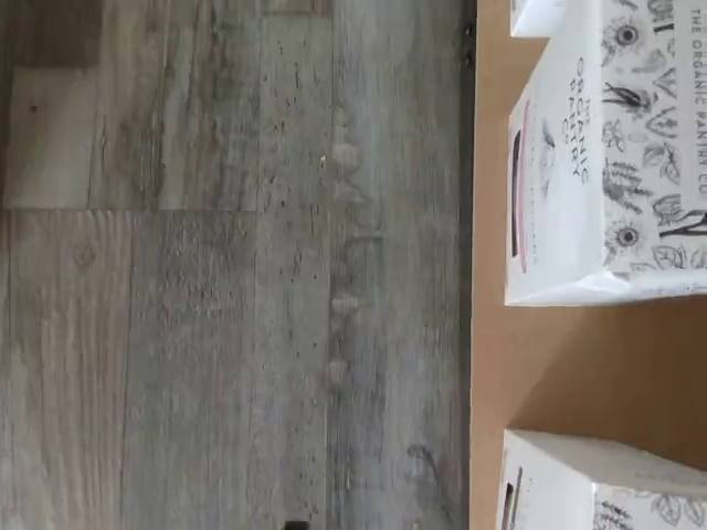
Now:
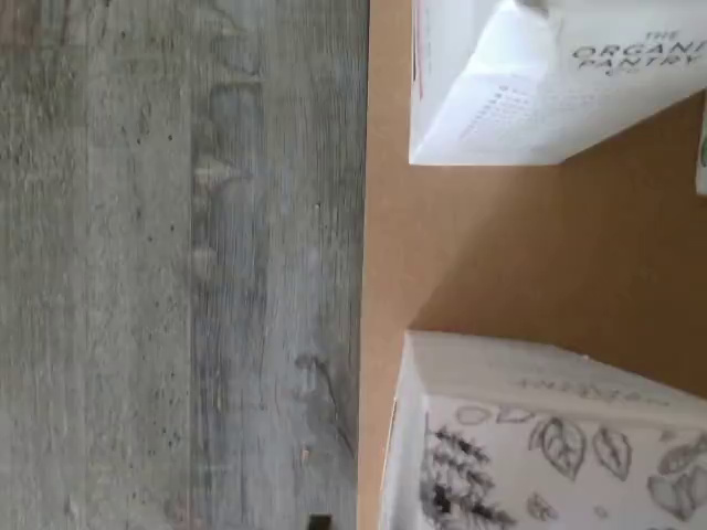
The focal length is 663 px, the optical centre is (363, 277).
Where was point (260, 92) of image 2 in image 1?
[381, 242]
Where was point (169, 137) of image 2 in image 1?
[314, 277]
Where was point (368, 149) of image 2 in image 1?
[474, 294]
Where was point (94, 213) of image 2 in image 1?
[257, 334]
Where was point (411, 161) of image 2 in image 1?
[506, 304]
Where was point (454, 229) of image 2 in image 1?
[539, 353]
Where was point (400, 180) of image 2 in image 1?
[498, 317]
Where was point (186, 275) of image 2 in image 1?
[324, 381]
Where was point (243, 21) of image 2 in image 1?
[369, 192]
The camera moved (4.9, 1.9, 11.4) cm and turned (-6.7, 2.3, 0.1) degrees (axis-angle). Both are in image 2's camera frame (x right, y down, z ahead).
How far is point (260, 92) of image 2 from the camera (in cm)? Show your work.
In image 1: (381, 242)
Lens distortion: small
Without the rotation = (381, 242) rotated by (6.7, -2.3, -0.1) degrees = (354, 163)
Shift in x = 354 - 260 = 94 px
Pixels from centre = 354 - 363 = -9 px
Depth = (focal length * move right - pixels from centre * move ahead) / shift = (663 * 4.9 - (-9) * 11.4) / 94 = (3248.7 - (-102.6)) / 94 = 3351.3 / 94 = 35.7 cm
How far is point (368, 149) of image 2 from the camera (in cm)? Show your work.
In image 1: (474, 294)
Lens distortion: small
Without the rotation = (474, 294) rotated by (6.7, -2.3, -0.1) degrees = (447, 216)
Shift in x = 447 - 368 = 79 px
Pixels from centre = 447 - 363 = 84 px
Depth = (focal length * move right - pixels from centre * move ahead) / shift = (663 * 4.9 - 84 * 11.4) / 79 = (3248.7 - 957.6) / 79 = 2291.1 / 79 = 29.0 cm
